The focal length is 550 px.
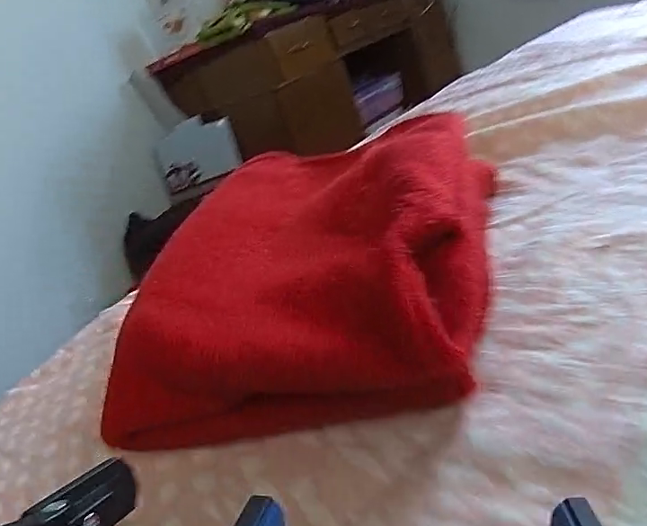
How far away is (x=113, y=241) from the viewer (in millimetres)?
1829

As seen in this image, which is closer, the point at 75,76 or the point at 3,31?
the point at 3,31

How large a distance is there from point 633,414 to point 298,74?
1636 mm

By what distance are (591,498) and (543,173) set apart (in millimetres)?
238

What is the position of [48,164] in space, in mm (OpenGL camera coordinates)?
(-905, 351, -1648)

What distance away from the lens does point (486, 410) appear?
18.7 centimetres

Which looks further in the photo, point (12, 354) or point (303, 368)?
point (12, 354)

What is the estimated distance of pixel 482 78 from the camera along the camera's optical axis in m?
0.68

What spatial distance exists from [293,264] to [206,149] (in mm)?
1673

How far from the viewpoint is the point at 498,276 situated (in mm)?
257

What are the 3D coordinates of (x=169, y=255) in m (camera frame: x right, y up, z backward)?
(-0.087, 0.006, -0.304)

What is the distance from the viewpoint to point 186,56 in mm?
1699

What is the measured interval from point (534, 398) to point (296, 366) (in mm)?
91

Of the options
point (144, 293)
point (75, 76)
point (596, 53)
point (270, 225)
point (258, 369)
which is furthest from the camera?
point (75, 76)

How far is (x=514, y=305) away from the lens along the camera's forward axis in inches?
9.22

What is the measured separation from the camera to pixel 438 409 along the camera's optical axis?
0.642 feet

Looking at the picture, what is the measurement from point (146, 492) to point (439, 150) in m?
0.21

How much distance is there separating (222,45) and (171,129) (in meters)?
0.44

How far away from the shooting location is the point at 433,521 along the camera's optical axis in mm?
157

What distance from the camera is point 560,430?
0.17 meters

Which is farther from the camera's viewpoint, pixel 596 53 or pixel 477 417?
pixel 596 53

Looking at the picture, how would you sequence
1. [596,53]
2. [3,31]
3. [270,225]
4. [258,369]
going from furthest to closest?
1. [3,31]
2. [596,53]
3. [270,225]
4. [258,369]

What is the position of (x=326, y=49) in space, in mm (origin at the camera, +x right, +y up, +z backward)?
(-10, 702, -1731)
